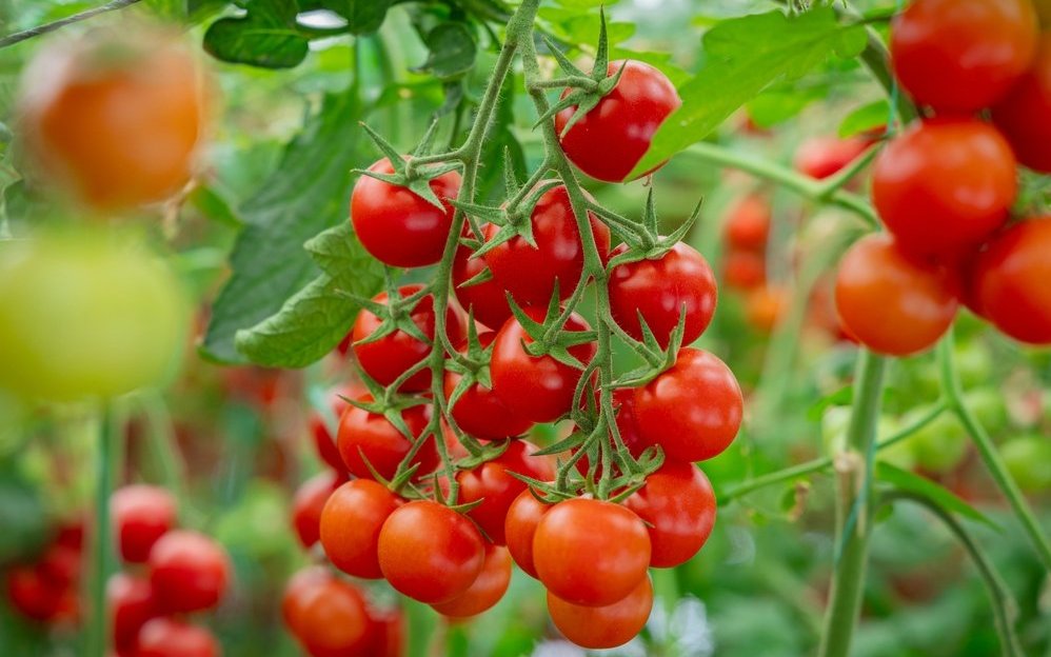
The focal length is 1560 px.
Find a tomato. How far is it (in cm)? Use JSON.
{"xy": [116, 117], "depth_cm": 24.8}
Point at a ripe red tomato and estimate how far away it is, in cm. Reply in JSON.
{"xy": [945, 185], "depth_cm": 39.7}
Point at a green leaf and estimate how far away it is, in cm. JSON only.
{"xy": [749, 71], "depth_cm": 41.2}
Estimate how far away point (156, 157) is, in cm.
25.0
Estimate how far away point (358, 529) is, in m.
0.46
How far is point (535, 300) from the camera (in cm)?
44.3
